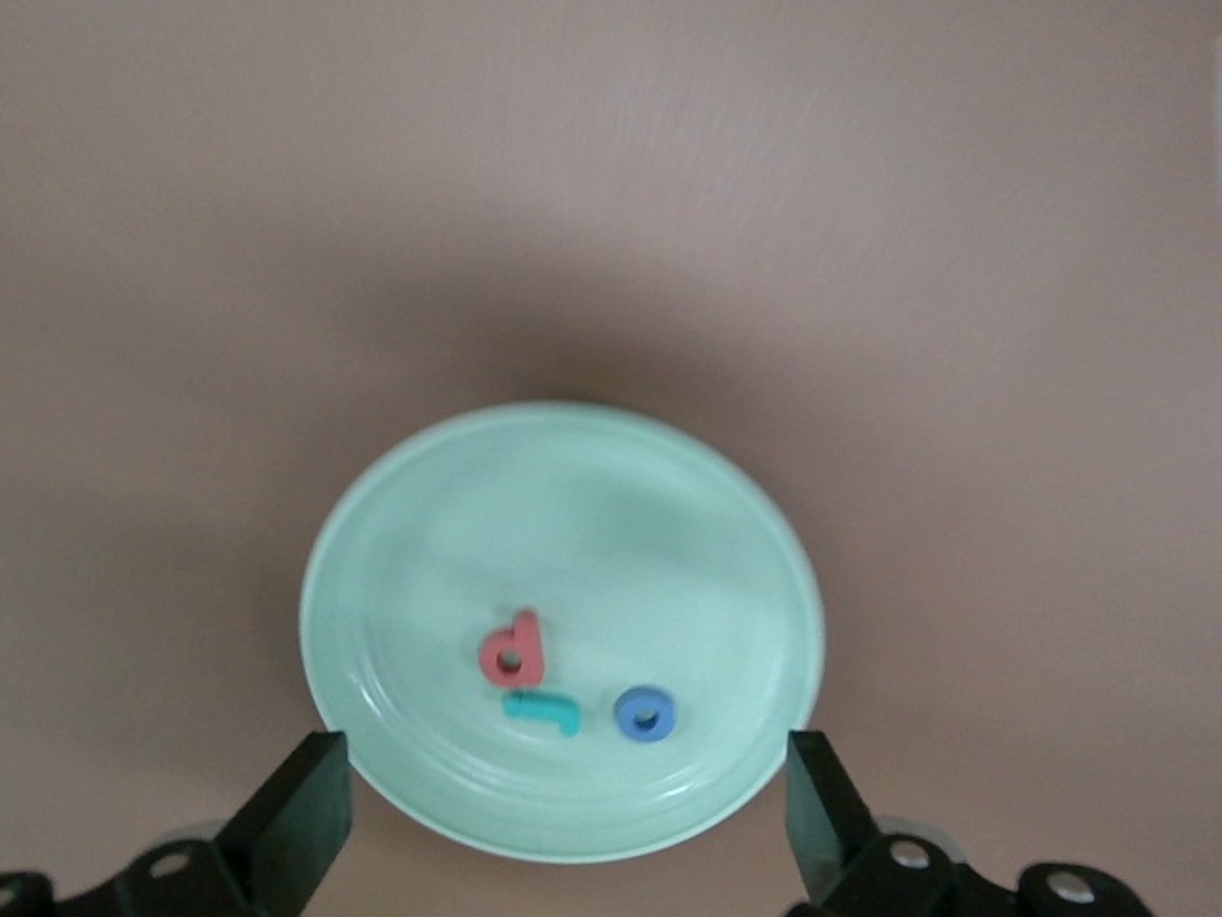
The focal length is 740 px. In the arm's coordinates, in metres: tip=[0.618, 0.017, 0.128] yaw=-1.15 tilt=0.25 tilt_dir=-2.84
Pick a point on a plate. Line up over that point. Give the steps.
Plate: at (583, 516)
Spot straight below the gripper: (599, 517)
Error right in the image ≈ -0.005 m
Error up in the image ≈ 0.000 m
Image right, in the arm's axes = (cos(yaw), sin(yaw)) = (cos(-1.15), sin(-1.15)) = (0.408, -0.913)
Image up, in the arm's axes = (-sin(yaw), cos(yaw)) = (0.913, 0.408)
Move = error right × image right + error up × image up = -0.005 × (0.408, -0.913) + 0.000 × (0.913, 0.408) = (-0.002, 0.005) m
Goal = tip + move = (0.618, 0.017) + (-0.002, 0.005) = (0.616, 0.022) m
Length of the move = √((-0.002)² + 0.005²) = 0.005 m
Lined up before moving (within 0.02 m)? 0.005 < 0.02, so yes
